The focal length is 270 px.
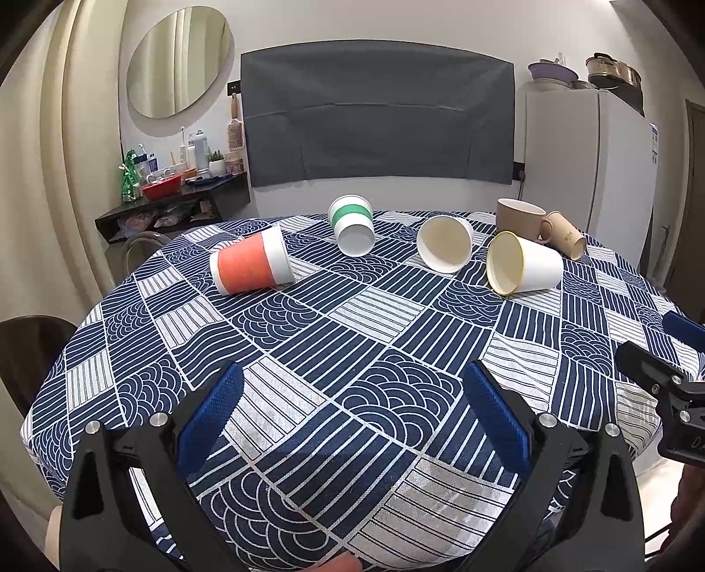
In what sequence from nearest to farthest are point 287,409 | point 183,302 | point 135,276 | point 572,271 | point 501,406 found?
point 501,406, point 287,409, point 183,302, point 572,271, point 135,276

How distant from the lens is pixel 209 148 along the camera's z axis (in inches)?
36.16

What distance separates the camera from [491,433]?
79 millimetres

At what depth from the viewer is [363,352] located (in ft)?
0.736

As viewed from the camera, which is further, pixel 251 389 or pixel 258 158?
pixel 258 158

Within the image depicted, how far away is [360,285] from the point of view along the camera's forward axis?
0.320 metres

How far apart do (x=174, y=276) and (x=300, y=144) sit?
0.809 metres

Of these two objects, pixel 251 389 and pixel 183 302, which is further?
pixel 183 302

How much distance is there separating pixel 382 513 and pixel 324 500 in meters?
0.033

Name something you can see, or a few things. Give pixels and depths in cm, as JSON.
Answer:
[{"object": "orange-banded white paper cup", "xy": [253, 267], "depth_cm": 28.0}, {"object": "green-banded white paper cup", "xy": [353, 224], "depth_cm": 35.7}]

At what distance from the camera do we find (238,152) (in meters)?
0.944

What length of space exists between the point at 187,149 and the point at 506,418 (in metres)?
1.264

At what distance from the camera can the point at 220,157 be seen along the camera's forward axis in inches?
36.87

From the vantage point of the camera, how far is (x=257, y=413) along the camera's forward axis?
17.1 cm

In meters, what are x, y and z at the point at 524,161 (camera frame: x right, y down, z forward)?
(0.814, -0.589, 0.982)

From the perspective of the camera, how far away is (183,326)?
0.831 ft

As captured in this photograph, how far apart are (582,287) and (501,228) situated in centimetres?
19.0

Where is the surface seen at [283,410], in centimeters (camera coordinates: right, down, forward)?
(-4.8, 8.8, 17.4)
